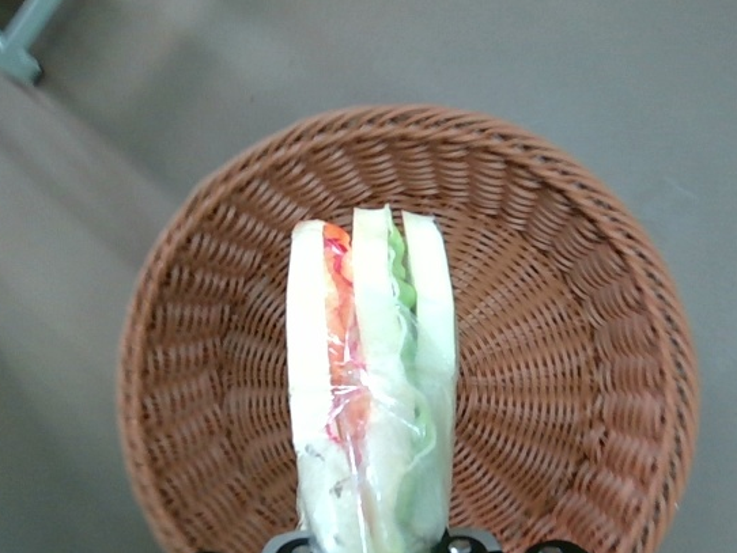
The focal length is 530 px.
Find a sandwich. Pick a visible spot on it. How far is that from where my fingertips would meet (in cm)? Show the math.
Where the fingertips would meet: at (379, 481), depth ≈ 16.3 cm
Sandwich: at (371, 386), depth ≈ 12.0 cm
Forward = object depth - fingertip depth = 12.0 - 16.3 = -4.3 cm
Right of the fingertips ≈ 0.1 cm
Down from the fingertips ≈ -3.6 cm
Distance = √(forward² + right² + down²) = √((-4.3)² + 0.1² + (-3.6)²) = 5.6 cm
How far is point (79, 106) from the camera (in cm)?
32.2
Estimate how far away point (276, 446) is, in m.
0.31
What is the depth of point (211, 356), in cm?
30.8
